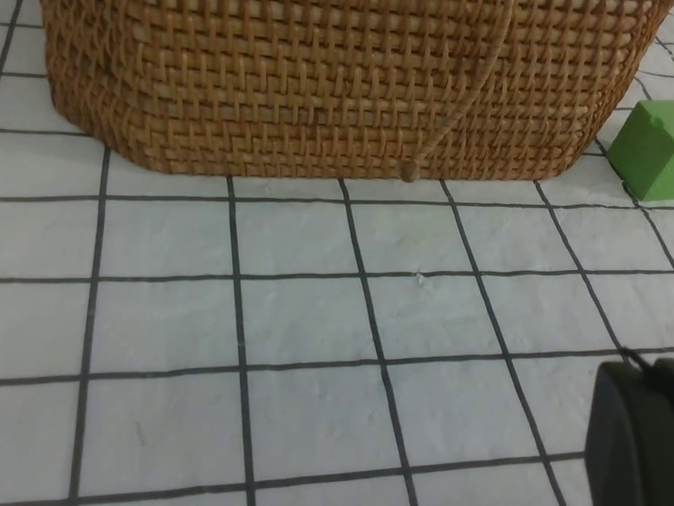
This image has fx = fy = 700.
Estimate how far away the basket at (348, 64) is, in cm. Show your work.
Physical size ≈ 25.5 cm
Opposite edges: (45, 64), (639, 64)
Size in pixels = 639 - 45 = 594 px
Depth = focal length * physical size / size in pixels = 700 * 25.5 / 594 = 30.1 cm
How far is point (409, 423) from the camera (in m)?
0.244
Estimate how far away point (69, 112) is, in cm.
30.7
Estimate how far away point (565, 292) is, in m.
0.306
